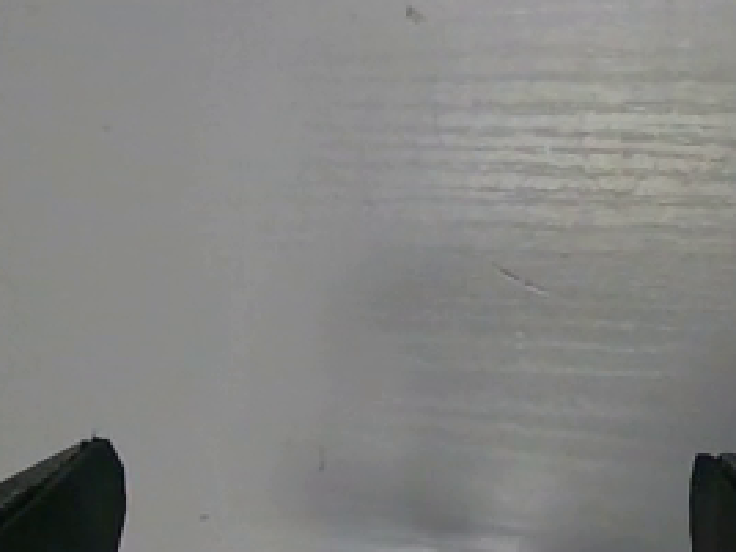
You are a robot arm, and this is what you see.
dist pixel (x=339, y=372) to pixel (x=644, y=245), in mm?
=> About 67 mm
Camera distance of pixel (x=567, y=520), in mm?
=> About 207 mm
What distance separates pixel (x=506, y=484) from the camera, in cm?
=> About 21.1 cm
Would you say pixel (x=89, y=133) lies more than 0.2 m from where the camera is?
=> Yes
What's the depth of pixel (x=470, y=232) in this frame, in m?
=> About 0.214 m
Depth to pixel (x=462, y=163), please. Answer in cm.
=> About 21.5 cm
